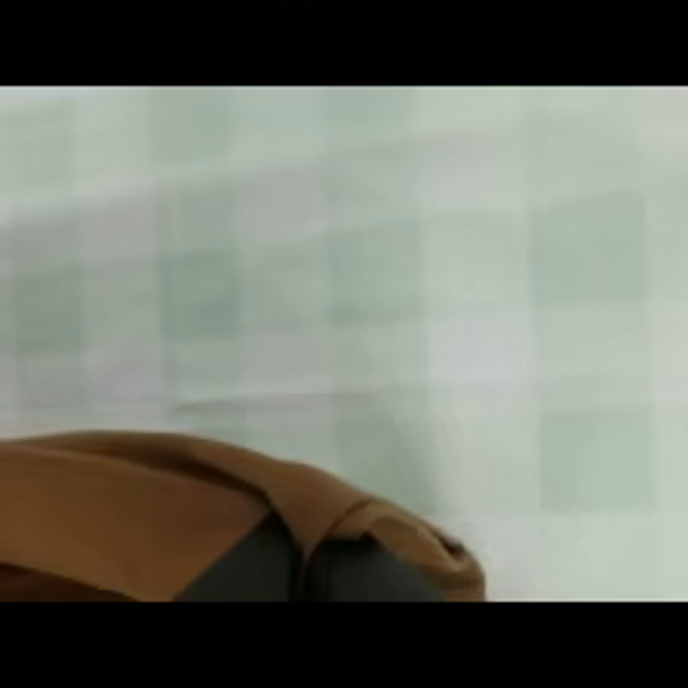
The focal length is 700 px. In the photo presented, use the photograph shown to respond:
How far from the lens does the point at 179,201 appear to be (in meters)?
0.325

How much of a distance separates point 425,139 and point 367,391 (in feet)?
0.349

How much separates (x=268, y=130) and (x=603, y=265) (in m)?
0.151

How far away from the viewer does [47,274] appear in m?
0.347

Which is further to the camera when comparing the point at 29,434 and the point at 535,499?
the point at 29,434

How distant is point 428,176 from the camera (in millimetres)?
289

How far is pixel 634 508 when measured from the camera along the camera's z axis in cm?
26.7

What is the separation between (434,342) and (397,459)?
51 mm

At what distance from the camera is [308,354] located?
0.306 meters

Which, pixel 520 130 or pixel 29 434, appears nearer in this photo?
pixel 520 130

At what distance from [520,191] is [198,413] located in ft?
0.548

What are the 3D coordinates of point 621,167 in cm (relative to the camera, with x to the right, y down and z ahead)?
(12.2, -8.1, 26.6)

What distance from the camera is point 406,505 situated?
293 millimetres

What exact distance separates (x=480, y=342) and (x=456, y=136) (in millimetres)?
84

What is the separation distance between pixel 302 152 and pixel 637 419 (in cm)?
17.4

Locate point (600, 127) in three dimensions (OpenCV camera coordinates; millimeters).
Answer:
(114, -97, 268)

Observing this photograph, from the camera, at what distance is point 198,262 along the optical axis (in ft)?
1.057

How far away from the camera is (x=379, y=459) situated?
0.297 metres

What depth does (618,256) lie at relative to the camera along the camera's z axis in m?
0.268

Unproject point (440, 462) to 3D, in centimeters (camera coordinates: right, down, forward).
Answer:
(5.8, 3.3, 28.9)
